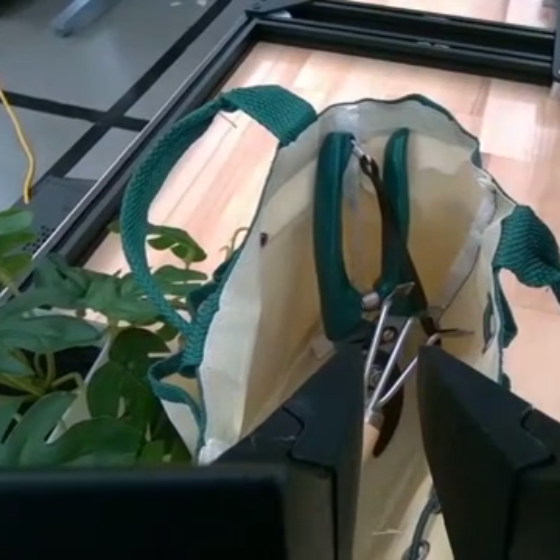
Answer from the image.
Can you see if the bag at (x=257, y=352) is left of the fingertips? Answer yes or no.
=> Yes.
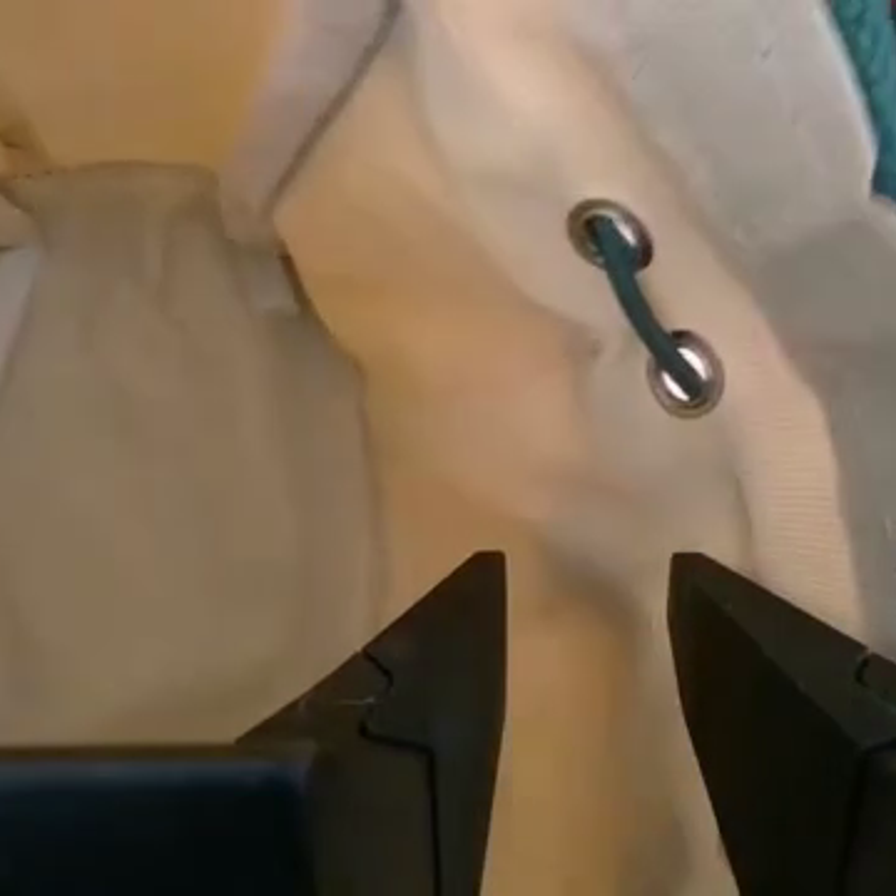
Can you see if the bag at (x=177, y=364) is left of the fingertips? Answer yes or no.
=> Yes.
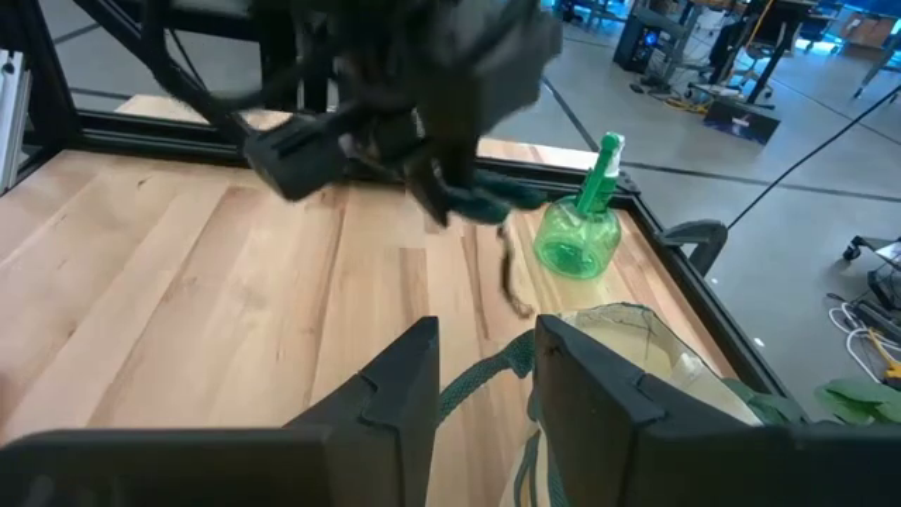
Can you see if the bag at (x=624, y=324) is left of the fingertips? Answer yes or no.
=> No.
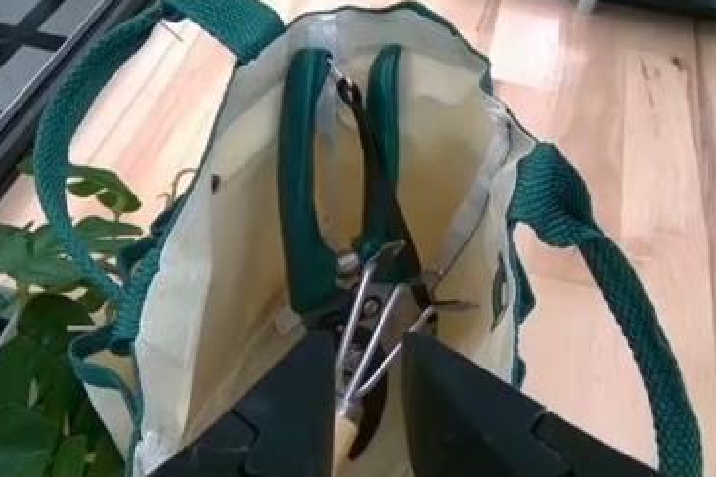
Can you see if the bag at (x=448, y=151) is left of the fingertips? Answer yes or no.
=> No.
